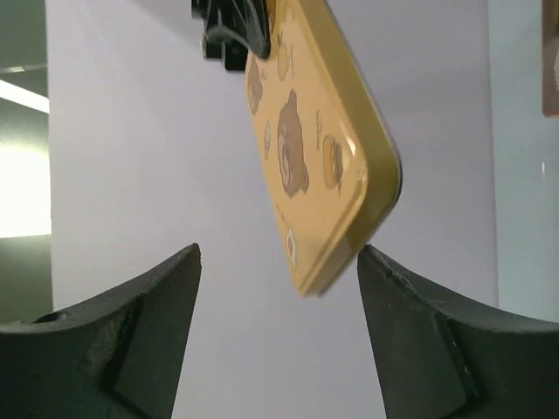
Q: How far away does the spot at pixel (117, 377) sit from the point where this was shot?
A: 3.0 inches.
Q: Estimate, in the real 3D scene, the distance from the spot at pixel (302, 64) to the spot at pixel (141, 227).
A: 25.8 inches.
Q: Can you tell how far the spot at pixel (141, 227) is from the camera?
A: 28.9 inches.
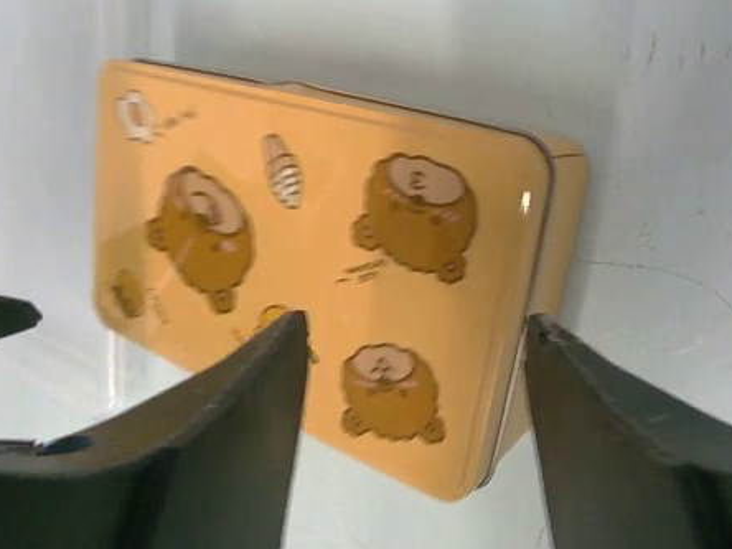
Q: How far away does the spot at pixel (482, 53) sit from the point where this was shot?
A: 8.6 inches.
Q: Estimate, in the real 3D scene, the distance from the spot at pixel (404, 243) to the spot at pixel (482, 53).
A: 3.1 inches.
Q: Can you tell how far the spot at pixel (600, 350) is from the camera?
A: 8.4 inches.
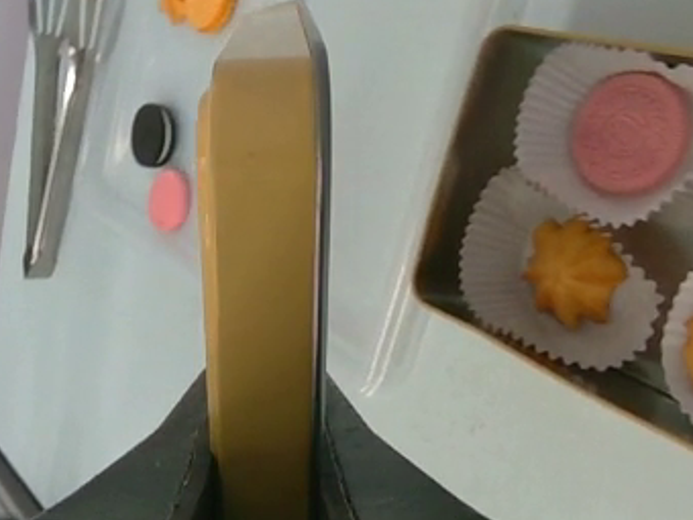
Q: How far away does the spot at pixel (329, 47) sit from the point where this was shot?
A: 17.9 inches.
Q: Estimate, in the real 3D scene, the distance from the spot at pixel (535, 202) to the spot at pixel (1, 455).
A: 27.6 inches.
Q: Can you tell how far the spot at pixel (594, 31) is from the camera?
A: 13.3 inches.
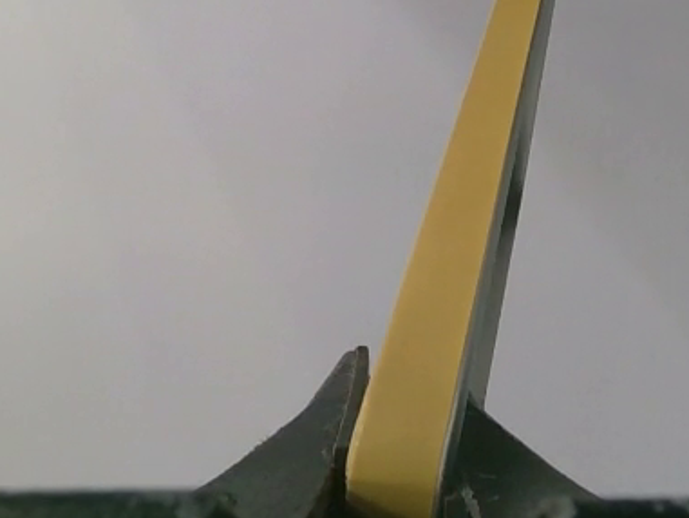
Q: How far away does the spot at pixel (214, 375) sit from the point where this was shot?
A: 27.1 inches.
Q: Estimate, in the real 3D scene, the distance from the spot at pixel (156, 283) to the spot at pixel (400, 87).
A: 11.7 inches.
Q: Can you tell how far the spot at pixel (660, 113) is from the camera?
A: 25.4 inches.
